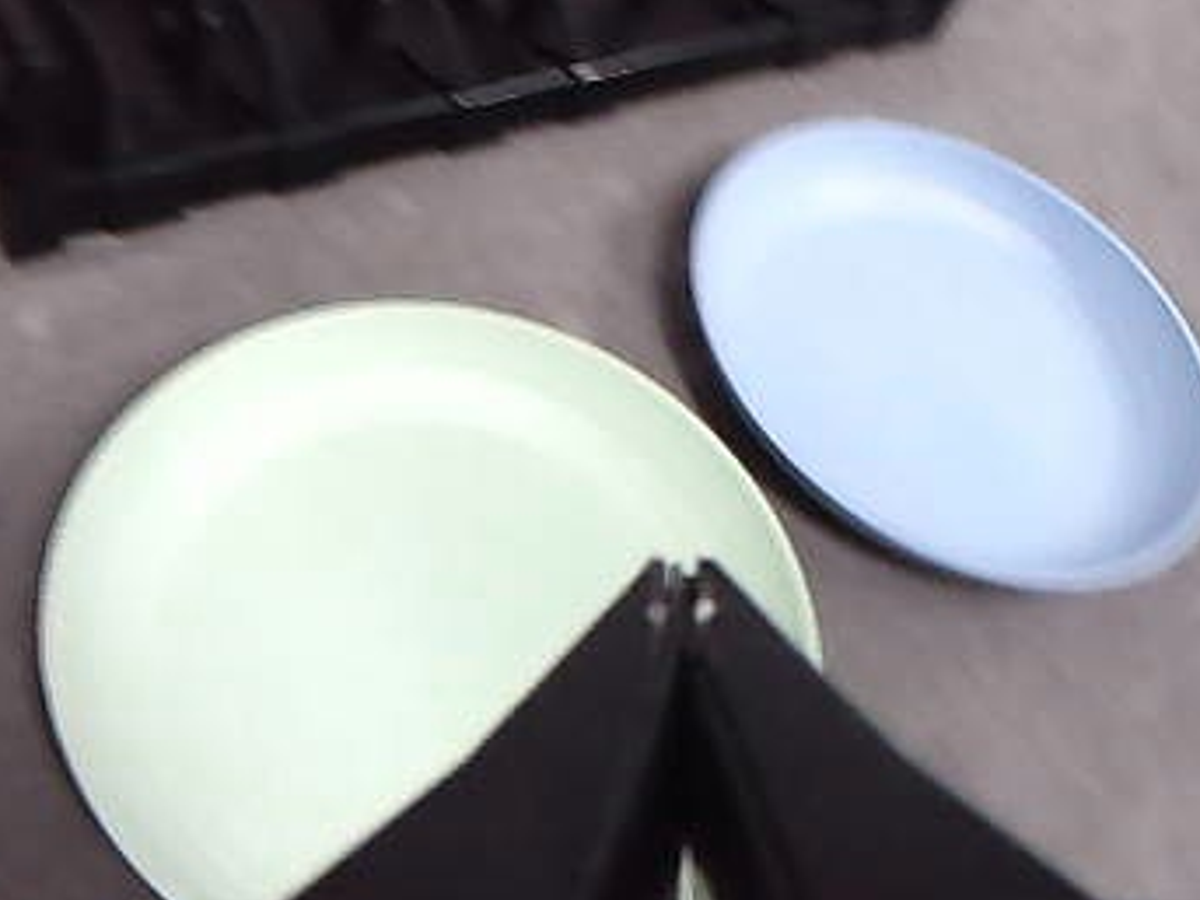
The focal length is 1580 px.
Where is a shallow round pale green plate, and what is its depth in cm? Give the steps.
Pixel: (341, 537)
Edges: (54, 718), (690, 418)
Size in pixels = √((690 − 54)² + (718 − 418)²) = 703 px
Actual size ≈ 19.2 cm
Distance = focal length × actual size / size in pixels = 1580 × 19.2 / 703 = 43.2 cm
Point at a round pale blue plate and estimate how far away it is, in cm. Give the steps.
Pixel: (939, 334)
Edges: (748, 148), (1166, 567)
Size in pixels = √((1166 − 748)² + (567 − 148)²) = 592 px
Actual size ≈ 20.0 cm
Distance = focal length × actual size / size in pixels = 1580 × 20.0 / 592 = 53.4 cm
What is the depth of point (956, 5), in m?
0.715
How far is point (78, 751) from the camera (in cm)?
35.4
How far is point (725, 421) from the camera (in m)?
0.512
